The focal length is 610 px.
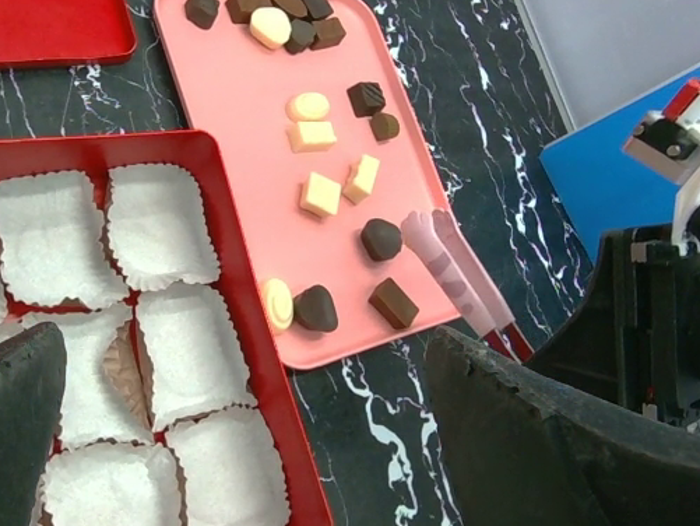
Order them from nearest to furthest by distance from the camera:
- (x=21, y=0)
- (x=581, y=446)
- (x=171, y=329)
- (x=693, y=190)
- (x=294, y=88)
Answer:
1. (x=581, y=446)
2. (x=693, y=190)
3. (x=171, y=329)
4. (x=21, y=0)
5. (x=294, y=88)

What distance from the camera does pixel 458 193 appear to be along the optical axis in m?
0.576

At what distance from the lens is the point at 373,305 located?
1.533ft

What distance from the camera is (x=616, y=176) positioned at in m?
0.623

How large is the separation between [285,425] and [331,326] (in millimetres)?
86

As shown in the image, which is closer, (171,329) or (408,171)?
(171,329)

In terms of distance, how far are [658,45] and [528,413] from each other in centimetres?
73.6

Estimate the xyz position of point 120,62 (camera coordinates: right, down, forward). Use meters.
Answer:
(-0.159, -0.140, 0.402)

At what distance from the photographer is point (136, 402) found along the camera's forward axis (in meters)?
0.330

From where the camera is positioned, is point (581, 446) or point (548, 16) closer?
point (581, 446)

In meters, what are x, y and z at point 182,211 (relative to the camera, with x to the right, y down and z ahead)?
(-0.106, -0.032, 0.370)

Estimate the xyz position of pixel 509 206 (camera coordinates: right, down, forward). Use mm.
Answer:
(150, -54, 615)

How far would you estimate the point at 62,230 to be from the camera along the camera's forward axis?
0.325 meters

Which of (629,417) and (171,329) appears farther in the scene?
(171,329)

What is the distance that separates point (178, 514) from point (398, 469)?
0.175 m

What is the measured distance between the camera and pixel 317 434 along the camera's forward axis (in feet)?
1.349

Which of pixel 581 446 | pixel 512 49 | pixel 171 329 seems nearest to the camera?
pixel 581 446

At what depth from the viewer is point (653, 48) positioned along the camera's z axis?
72.3 cm

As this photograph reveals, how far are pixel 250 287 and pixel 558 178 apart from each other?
423 mm

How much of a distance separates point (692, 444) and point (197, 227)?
321mm

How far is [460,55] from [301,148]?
0.870 feet

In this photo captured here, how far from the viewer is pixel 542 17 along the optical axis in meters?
0.806

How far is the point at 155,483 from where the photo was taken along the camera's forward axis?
32.9 cm
